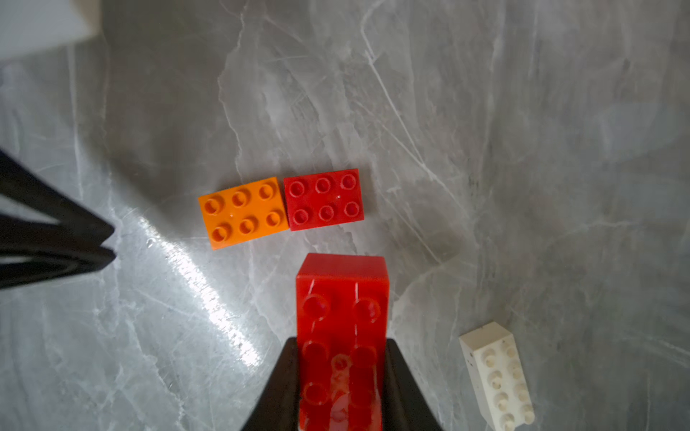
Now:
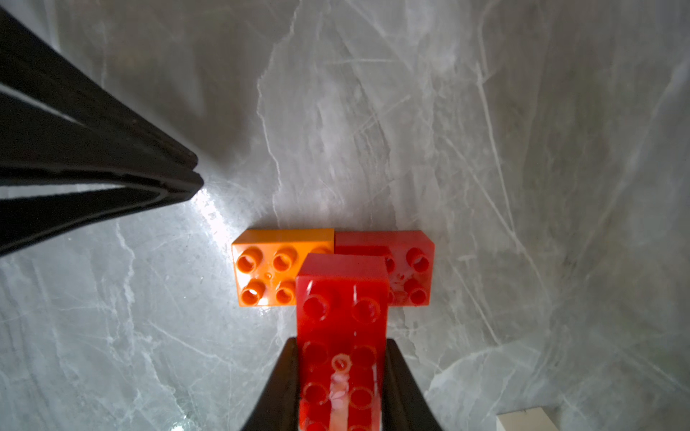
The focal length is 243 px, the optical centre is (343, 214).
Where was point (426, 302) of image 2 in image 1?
[360, 215]
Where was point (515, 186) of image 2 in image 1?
[415, 129]
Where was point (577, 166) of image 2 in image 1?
[453, 109]
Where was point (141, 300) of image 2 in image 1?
[127, 266]
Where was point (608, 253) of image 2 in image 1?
[498, 171]
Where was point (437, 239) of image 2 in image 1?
[367, 175]
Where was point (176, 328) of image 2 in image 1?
[158, 290]
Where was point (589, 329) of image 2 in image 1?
[508, 238]
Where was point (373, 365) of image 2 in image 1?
moved
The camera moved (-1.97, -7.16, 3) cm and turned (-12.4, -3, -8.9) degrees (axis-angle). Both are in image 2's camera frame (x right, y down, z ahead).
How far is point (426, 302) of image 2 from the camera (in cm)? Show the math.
In image 1: (360, 215)
Lens distortion: small
Without the rotation = (360, 215) rotated by (12.4, 3, 8.9) degrees = (377, 165)
Parallax in y = 165 - 302 = -137 px
Pixels from centre = 165 - 214 = -49 px
Depth = (focal length · move down - pixels from centre · move ahead) / parallax = (243 · (-7.16) - (-49) · 3) / (-137) = (-1739.88 - (-147)) / (-137) = -1592.88 / (-137) = 11.6 cm
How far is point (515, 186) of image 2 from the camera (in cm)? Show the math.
In image 1: (415, 129)
Lens distortion: small
Without the rotation = (415, 129) rotated by (12.4, 3, 8.9) degrees = (456, 77)
Parallax in y = 77 - 186 = -109 px
Pixels from centre = 77 - 214 = -137 px
Depth = (focal length · move down - pixels from centre · move ahead) / parallax = (243 · (-7.16) - (-137) · 3) / (-109) = (-1739.88 - (-411)) / (-109) = -1328.88 / (-109) = 12.2 cm
